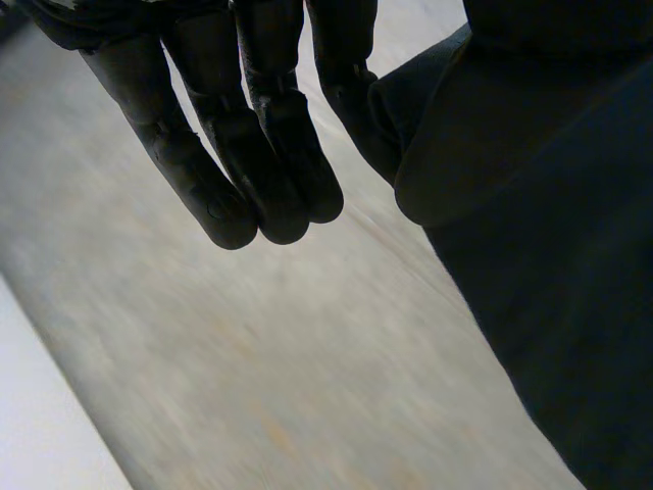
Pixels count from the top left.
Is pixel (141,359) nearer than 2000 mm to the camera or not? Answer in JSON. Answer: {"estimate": true}
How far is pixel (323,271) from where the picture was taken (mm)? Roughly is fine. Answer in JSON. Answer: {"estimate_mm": 626}
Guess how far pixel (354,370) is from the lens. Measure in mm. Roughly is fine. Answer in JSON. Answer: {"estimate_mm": 584}
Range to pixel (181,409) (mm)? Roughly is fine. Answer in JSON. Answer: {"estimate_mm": 602}
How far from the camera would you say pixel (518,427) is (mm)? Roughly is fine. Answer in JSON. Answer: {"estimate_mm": 540}
